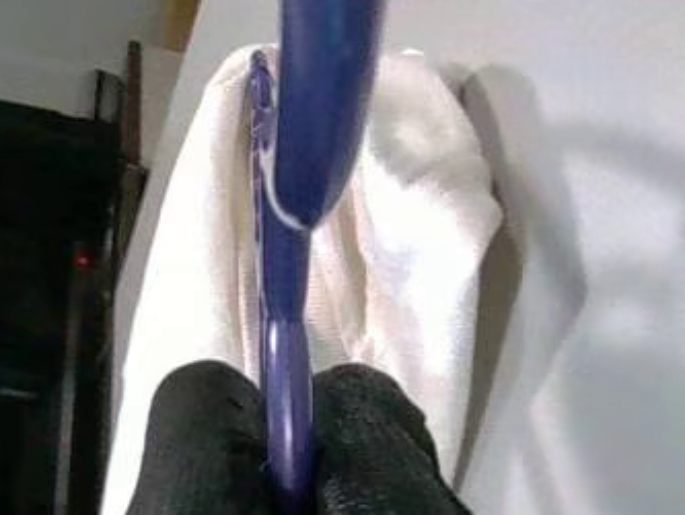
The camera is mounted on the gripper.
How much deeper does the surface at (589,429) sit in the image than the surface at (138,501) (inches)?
4.2
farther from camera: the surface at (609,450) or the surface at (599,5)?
surface at (599,5)
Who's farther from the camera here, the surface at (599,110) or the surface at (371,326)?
surface at (371,326)
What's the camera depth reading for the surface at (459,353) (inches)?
8.5
